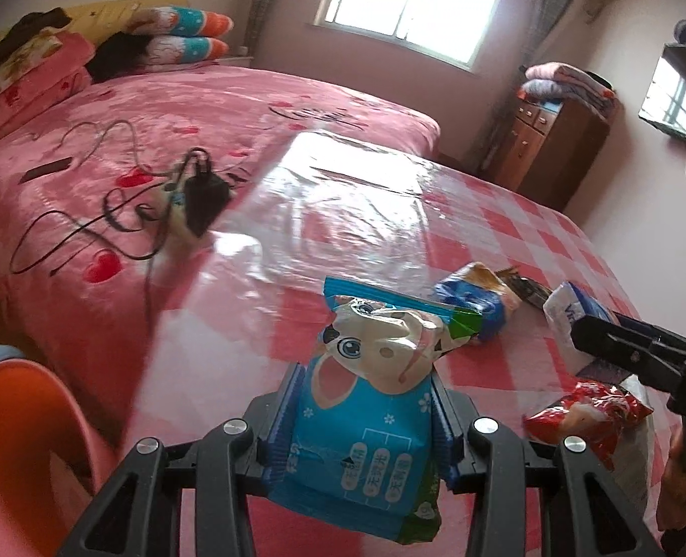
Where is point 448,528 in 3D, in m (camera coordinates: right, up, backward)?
(0.050, -0.123, -0.108)

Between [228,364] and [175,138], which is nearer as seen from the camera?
[228,364]

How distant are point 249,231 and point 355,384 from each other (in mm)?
164

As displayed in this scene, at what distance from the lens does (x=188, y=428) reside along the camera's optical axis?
108 mm

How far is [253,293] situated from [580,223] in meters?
1.557

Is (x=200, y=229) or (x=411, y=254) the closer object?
(x=411, y=254)

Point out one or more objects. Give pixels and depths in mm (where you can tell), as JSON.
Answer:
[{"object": "orange chair", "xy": [19, 454]}, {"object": "charger", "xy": [200, 193], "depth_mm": 291}, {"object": "wooden cabinet", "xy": [546, 143], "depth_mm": 1181}, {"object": "checked table", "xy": [491, 224], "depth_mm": 365}, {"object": "pink bed", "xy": [140, 128], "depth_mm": 601}, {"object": "blue cartoon-cow wrapper", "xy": [366, 414], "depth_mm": 91}]

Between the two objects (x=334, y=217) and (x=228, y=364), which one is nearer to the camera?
(x=228, y=364)

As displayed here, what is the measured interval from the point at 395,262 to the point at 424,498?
196 millimetres

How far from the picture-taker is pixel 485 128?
2.158 meters

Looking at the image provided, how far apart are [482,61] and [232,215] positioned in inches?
102.88

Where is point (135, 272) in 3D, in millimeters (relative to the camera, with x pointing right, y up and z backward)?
(-226, 8, -280)

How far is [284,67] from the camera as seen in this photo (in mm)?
2325

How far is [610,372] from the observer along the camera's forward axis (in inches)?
4.31

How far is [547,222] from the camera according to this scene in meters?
0.455

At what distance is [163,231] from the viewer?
1.133ft

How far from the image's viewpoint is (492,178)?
6.195 ft

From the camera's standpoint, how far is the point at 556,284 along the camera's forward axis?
0.306 metres
